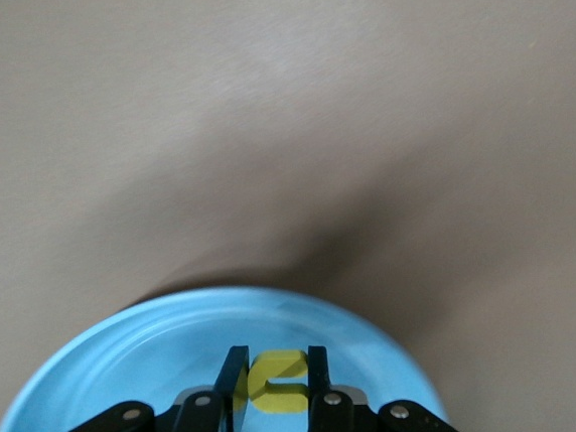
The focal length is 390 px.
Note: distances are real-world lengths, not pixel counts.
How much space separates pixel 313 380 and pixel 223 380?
31mm

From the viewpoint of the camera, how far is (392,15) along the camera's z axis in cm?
15.9

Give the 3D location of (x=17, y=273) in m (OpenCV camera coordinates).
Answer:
(-0.116, 0.025, 0.170)

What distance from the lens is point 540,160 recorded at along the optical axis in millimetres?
173

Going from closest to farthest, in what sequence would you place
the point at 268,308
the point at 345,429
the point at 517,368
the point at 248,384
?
the point at 345,429
the point at 248,384
the point at 268,308
the point at 517,368

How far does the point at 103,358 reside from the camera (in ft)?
0.55

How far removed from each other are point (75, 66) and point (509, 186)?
192 mm

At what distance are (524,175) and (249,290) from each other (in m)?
0.14

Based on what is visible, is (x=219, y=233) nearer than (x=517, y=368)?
Yes

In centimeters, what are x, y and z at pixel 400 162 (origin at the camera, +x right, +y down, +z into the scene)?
(4.9, -2.3, 17.0)

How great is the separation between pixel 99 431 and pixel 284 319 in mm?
86

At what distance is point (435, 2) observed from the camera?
0.16 meters

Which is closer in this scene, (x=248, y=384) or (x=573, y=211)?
(x=248, y=384)

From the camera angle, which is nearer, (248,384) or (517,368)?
(248,384)

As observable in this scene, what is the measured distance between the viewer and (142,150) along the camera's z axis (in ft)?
0.54

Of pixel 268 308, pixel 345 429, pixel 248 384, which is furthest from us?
pixel 268 308

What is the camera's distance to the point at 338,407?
11.2 cm

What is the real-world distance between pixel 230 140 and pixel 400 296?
105 mm

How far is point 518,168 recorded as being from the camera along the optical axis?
0.17 meters

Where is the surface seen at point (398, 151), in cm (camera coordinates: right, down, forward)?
(4.8, -2.8, 16.9)

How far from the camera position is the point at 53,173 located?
0.16 meters

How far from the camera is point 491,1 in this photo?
15.9 cm

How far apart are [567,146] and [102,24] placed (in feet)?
0.67
